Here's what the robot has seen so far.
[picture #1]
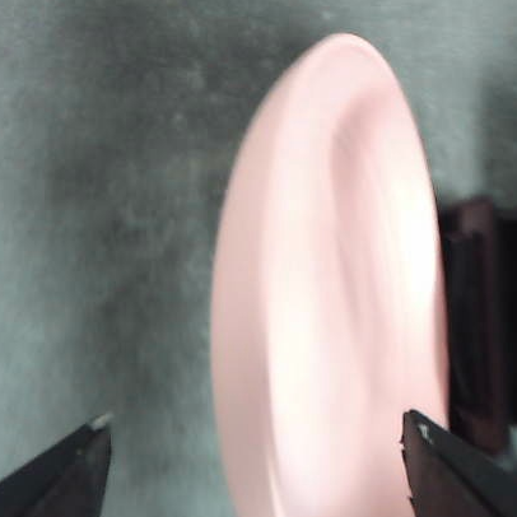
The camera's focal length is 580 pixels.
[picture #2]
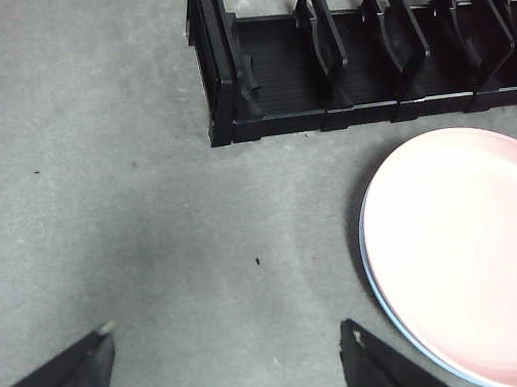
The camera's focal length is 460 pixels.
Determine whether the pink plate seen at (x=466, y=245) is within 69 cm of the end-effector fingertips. Yes
